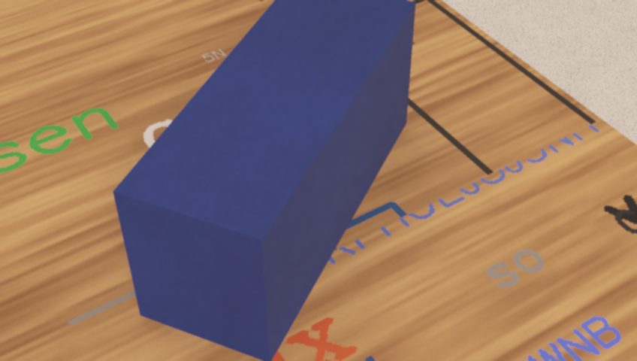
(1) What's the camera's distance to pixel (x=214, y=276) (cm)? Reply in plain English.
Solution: Around 26 centimetres.
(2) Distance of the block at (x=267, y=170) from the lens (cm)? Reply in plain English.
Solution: 26 centimetres, roughly.
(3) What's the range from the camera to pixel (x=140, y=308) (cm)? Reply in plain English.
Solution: 28 centimetres.
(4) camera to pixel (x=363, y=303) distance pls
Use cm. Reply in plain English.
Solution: Looks like 29 centimetres.
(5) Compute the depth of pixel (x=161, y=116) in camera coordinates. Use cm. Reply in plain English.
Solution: It's 36 centimetres away.
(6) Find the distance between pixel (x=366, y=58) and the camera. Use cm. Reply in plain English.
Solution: Roughly 29 centimetres.
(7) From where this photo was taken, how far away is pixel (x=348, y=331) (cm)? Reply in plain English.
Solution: It's about 28 centimetres away.
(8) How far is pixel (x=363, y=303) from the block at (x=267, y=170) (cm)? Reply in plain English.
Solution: My estimate is 6 centimetres.
